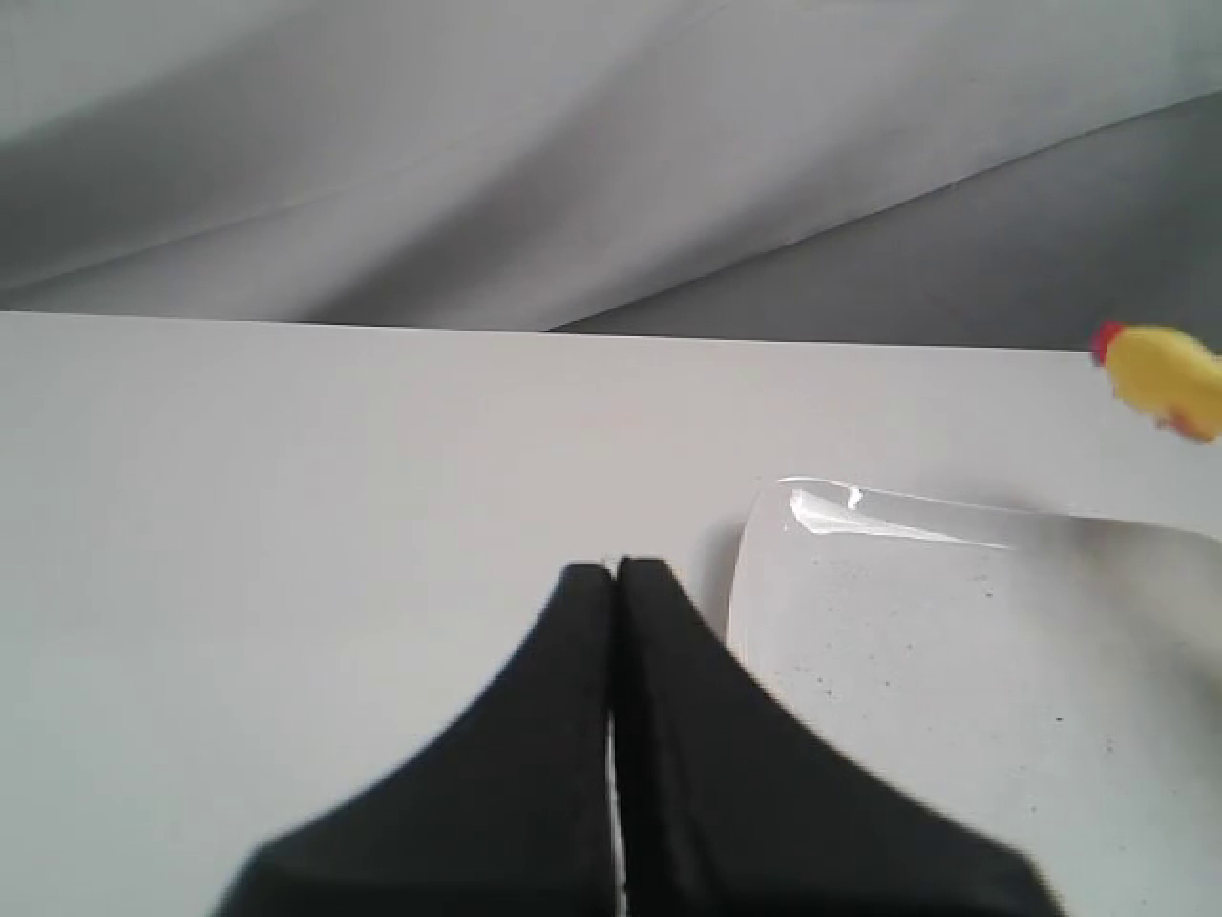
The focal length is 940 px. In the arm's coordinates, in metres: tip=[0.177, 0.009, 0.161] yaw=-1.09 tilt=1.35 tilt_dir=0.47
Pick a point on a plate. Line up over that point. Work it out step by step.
Plate: pixel (900, 652)
Where the gripper would land: below the image
Error right in the image ≈ 0.124 m
Error up in the image ≈ 0.178 m
Image right, in the arm's axes = (cos(yaw), sin(yaw)) = (cos(-1.09), sin(-1.09)) = (0.462, -0.887)
Image up, in the arm's axes = (-sin(yaw), cos(yaw)) = (0.887, 0.462)
Move = error right · image right + error up · image up = 0.124 · (0.462, -0.887) + 0.178 · (0.887, 0.462) = (0.215, -0.028) m
Target = tip + move = (0.177, 0.009) + (0.215, -0.028) = (0.392, -0.019) m
Distance to move = √(0.215² + (-0.028)²) = 0.217 m
Lined up already (within 0.02 m)? 0.217 ≥ 0.02, so no
